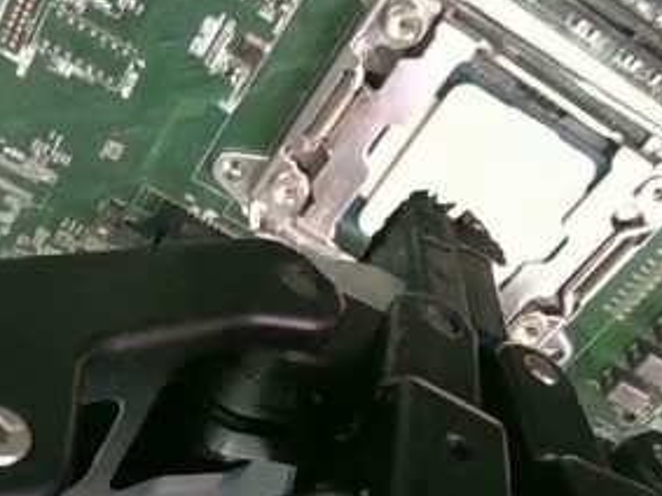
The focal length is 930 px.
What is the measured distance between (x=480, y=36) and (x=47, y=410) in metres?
0.140

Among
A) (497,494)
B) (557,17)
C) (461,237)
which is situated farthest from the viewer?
(557,17)

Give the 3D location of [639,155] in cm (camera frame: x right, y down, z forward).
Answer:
(6.7, -2.0, 20.2)

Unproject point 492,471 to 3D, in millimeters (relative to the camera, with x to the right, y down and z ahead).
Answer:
(16, 22, 89)

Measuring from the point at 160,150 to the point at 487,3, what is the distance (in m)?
0.080

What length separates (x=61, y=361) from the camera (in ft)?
0.266

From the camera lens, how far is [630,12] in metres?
0.190

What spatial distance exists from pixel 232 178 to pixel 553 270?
78 millimetres

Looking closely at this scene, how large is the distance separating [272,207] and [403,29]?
0.051 metres

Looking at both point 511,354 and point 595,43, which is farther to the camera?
point 595,43

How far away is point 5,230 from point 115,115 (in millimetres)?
44

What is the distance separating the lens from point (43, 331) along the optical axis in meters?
0.084

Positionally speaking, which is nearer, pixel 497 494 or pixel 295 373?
pixel 497 494

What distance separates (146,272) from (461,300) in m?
0.053

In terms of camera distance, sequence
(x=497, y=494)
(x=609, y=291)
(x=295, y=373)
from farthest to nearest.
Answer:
(x=609, y=291)
(x=295, y=373)
(x=497, y=494)

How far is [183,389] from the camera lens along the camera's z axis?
10.6cm

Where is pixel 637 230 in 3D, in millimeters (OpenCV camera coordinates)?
(70, -4, 211)

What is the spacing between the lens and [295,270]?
11.3 centimetres

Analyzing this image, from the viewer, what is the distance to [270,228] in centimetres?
22.0

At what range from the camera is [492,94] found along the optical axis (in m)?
0.195

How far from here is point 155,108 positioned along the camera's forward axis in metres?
0.210

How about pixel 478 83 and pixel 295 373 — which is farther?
pixel 478 83

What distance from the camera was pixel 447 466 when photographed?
0.284 ft
